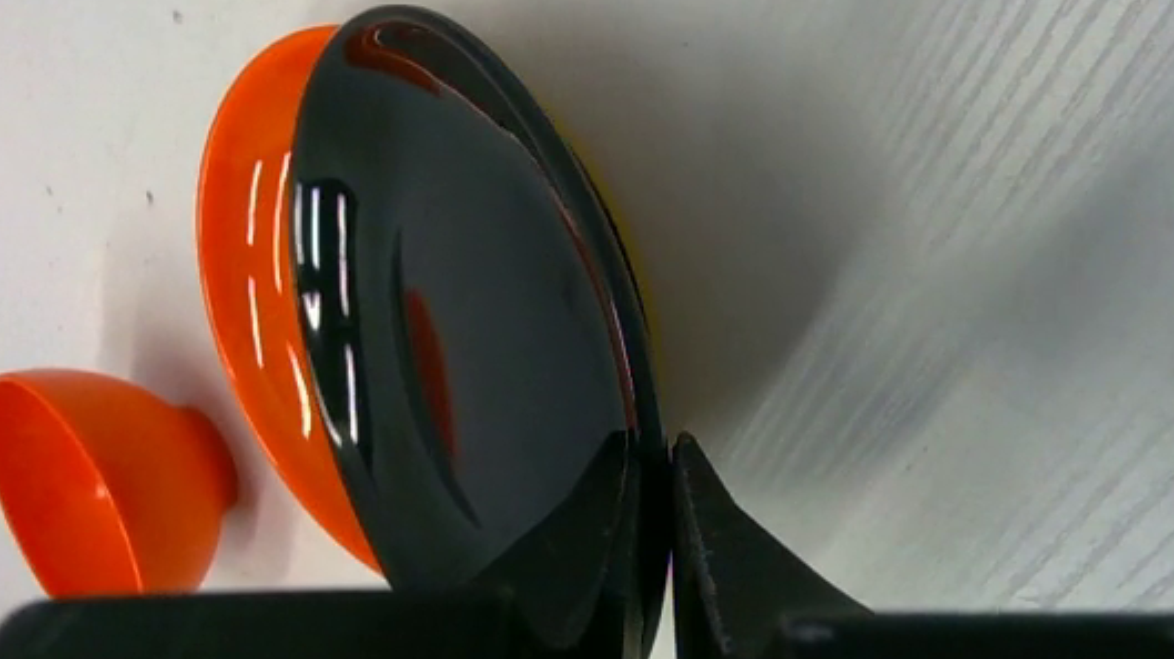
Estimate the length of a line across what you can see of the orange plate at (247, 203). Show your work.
Real size ≈ 12.4 cm
Opposite edges: (259, 56), (294, 494)
Apparent size = √((294 - 259)² + (494 - 56)²) = 439 px
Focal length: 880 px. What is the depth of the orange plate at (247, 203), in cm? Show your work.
Distance = focal length · real size / apparent size = 880 · 12.4 / 439 = 24.9 cm
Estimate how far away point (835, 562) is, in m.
0.193
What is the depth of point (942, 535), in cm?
17.8
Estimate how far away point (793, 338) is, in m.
0.184
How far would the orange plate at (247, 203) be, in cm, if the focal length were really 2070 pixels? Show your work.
Distance = focal length · real size / apparent size = 2070 · 12.4 / 439 = 58.5 cm
